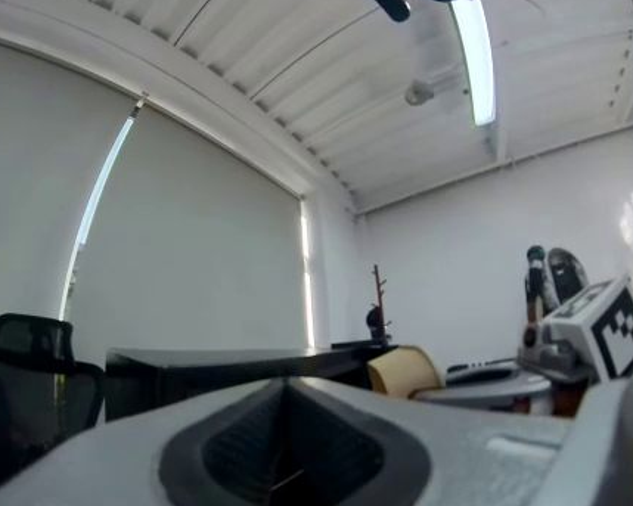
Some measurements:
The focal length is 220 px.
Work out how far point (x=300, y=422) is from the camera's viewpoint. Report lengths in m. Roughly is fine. 0.08 meters
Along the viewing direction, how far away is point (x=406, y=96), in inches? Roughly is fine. 54 inches
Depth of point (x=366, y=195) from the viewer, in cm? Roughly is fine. 295 centimeters
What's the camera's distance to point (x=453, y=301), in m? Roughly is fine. 2.22 meters
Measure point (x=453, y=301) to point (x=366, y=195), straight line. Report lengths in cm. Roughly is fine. 165 centimeters
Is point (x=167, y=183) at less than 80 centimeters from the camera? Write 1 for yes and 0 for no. 0
